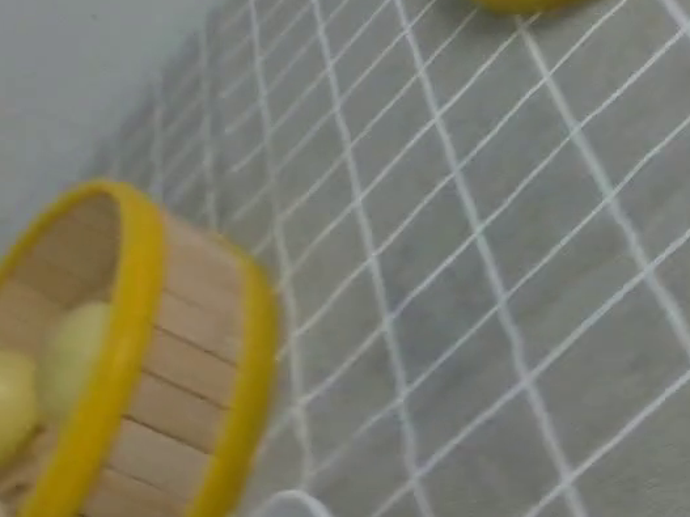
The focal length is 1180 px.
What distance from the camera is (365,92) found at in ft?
1.772

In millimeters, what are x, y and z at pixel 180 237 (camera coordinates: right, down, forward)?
(-66, -8, 495)

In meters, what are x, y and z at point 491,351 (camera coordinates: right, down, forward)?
(0.045, 0.029, 0.362)

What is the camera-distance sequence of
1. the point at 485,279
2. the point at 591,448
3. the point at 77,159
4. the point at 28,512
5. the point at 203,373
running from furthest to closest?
1. the point at 77,159
2. the point at 203,373
3. the point at 28,512
4. the point at 485,279
5. the point at 591,448

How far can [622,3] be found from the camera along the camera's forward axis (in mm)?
406

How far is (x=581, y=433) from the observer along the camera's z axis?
31.0 centimetres

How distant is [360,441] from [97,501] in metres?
0.098

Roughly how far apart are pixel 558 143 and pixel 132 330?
169mm

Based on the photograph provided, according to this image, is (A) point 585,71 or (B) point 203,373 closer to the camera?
(A) point 585,71

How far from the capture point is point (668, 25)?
37.6 cm

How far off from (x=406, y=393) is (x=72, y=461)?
12.0cm

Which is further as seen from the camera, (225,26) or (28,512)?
(225,26)

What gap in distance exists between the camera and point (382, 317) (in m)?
0.428

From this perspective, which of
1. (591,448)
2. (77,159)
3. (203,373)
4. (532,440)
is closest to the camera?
(591,448)

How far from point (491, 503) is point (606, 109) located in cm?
13.6

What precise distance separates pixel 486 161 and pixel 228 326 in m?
0.126

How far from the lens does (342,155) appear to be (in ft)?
1.732

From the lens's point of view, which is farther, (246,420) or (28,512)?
(246,420)

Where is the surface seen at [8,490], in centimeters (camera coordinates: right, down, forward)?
(-15.2, 10.6, 55.9)

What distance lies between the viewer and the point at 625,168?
0.355m

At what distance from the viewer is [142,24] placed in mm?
840

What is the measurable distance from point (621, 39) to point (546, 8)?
57mm

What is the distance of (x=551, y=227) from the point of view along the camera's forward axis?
369 mm
